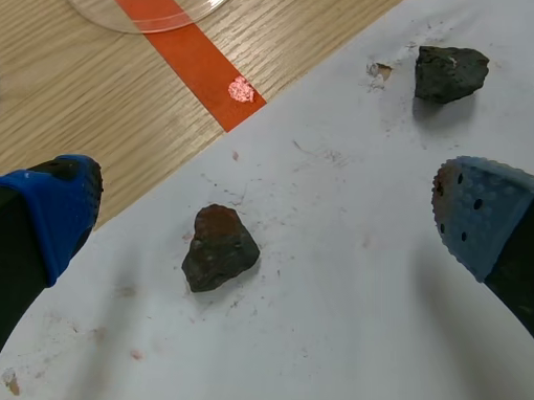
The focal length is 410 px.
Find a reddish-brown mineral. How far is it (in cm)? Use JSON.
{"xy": [219, 248], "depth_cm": 12.7}
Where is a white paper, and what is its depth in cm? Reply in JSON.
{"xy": [363, 325], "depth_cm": 13.5}
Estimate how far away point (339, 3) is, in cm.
17.2
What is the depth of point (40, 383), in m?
0.14
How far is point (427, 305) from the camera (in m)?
0.14
